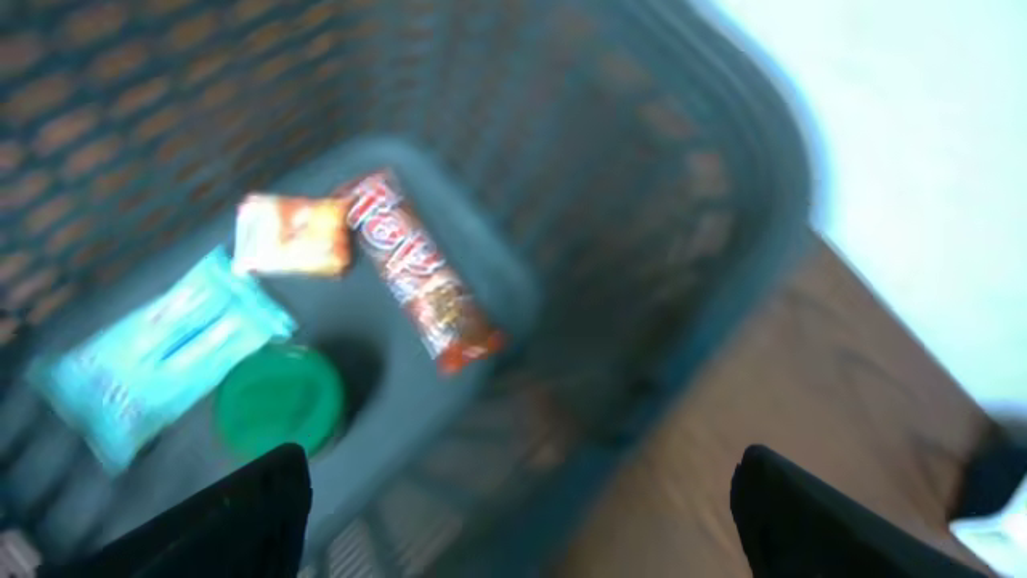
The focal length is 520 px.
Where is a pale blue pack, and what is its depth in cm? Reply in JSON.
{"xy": [158, 357], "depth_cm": 33.1}
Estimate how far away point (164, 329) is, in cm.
33.7
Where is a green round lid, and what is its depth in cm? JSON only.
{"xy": [283, 400], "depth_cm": 29.1}
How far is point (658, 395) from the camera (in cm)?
17.5
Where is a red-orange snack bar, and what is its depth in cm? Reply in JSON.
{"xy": [421, 268], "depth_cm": 40.7}
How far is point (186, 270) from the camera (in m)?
0.372
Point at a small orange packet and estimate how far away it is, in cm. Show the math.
Location: (289, 236)
Opposite edges: (235, 232), (349, 236)
Span in pixels = sqrt((349 - 235)**2 + (236 - 232)**2) = 114 px
Actual span ~ 7.8 cm
Distance from the camera = focal length * actual span / span in pixels = 520 * 7.8 / 114 = 35.6 cm
